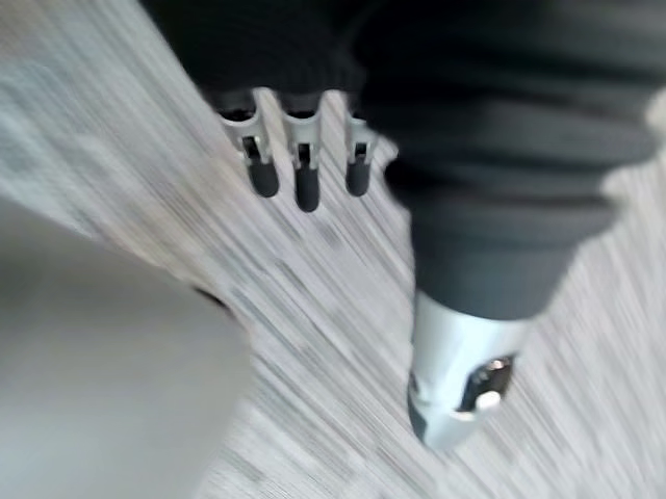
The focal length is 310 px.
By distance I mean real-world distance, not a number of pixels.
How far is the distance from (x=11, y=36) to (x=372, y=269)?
0.632 m

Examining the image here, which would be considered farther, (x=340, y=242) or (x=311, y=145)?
(x=340, y=242)

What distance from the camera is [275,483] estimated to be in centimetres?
55.1

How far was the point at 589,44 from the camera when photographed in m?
0.044

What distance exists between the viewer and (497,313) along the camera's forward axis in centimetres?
6.6

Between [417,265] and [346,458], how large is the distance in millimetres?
678

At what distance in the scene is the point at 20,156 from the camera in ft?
1.314

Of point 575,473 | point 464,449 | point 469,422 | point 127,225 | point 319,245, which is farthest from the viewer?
point 575,473

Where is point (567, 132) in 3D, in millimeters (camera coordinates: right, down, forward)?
(36, -20, 51)

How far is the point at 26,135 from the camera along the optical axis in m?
0.404

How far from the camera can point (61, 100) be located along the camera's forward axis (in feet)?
1.379

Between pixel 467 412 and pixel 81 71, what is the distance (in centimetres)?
60.1

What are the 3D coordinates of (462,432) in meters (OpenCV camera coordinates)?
(0.033, 0.048, 0.086)

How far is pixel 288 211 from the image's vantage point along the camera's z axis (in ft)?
1.847

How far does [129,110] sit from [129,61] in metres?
0.071

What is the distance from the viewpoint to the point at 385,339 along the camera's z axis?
67.0 centimetres

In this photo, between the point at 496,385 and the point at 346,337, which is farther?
the point at 346,337

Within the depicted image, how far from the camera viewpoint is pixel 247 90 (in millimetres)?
91

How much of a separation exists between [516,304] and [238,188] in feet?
1.691

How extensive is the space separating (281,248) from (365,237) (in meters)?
0.181

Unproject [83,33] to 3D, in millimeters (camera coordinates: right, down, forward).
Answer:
(-356, -309, 431)

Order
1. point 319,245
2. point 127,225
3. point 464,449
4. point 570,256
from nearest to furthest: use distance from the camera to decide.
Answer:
point 570,256, point 127,225, point 319,245, point 464,449
